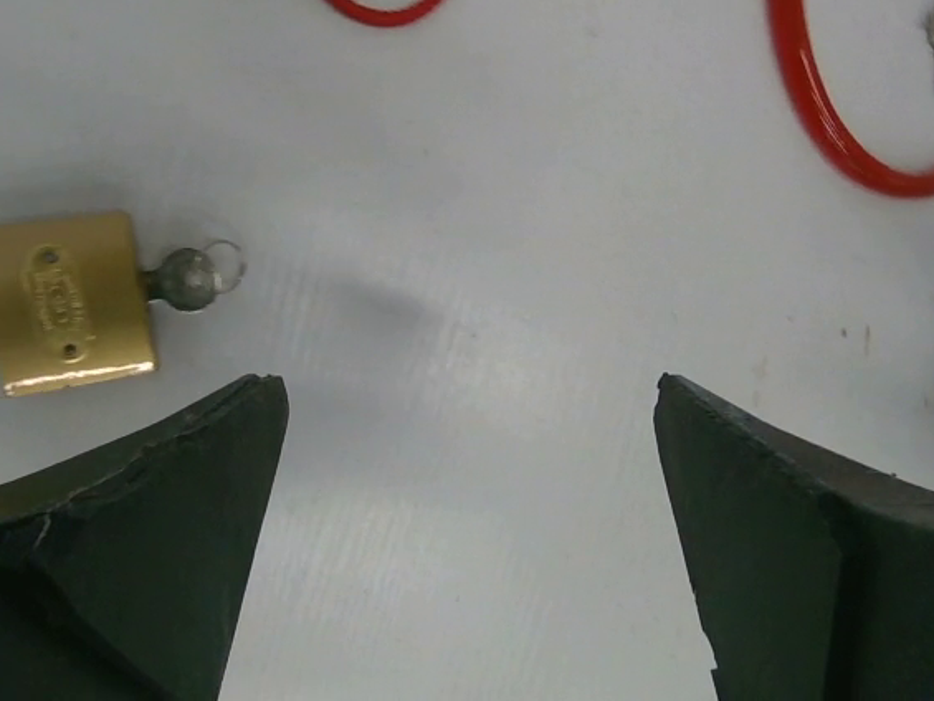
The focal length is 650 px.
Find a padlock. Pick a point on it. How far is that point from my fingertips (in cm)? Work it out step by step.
Where the fingertips would meet: at (467, 389), depth ≈ 14.9 cm
Padlock: at (63, 288), depth ≈ 17.7 cm
Forward = object depth − fingertip depth = 17.7 − 14.9 = 2.8 cm
Right of the fingertips ≈ -11.1 cm
Down from the fingertips ≈ -2.4 cm
Distance = √(forward² + right² + down²) = √(2.8² + (-11.1)² + (-2.4)²) = 11.7 cm
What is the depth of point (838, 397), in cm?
30.8
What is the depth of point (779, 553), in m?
0.088
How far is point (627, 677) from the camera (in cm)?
27.5
